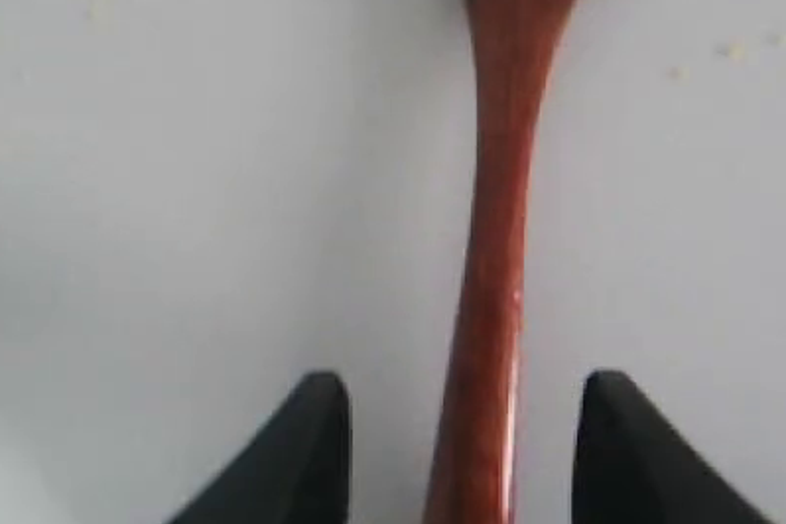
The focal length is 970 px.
Tell me how much farther the gripper must advance to line up with the white tray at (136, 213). Use a full sentence. The forward offset of the white tray from the gripper's fingertips along the tool axis is 0.038 m.
What direction, left or right, puts the gripper in line with the white tray? Use a full sentence. The side of the gripper that the white tray is on is the left.
